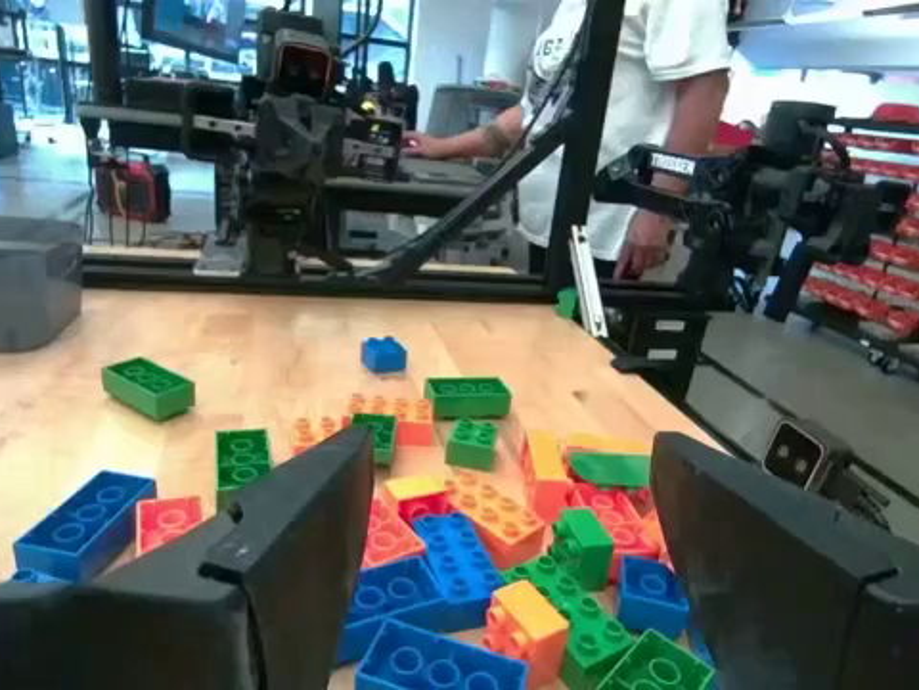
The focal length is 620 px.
Which appears later when sweeping across the photo from left to right, the orange block located at (525, 623) or the blue brick located at (83, 535)? Answer: the orange block
Taking horizontal pixel position as a number rising toward the right, does the blue brick located at (83, 535) score higher than the orange block located at (525, 623)? Answer: no
If a torch held at the camera lights two identical objects, which ends up lit more strongly, the green block located at (146, 386) or the orange block located at (525, 623)? Answer: the orange block
